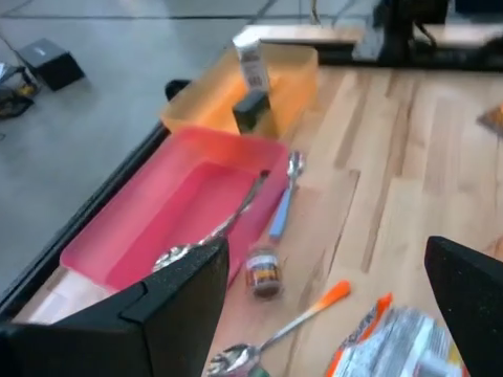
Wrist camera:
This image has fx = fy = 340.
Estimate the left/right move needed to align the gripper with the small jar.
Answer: Roughly 4.7cm to the left for the small jar.
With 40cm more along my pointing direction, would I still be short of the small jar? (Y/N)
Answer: N
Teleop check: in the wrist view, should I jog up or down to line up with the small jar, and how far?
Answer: About 15.0cm down.
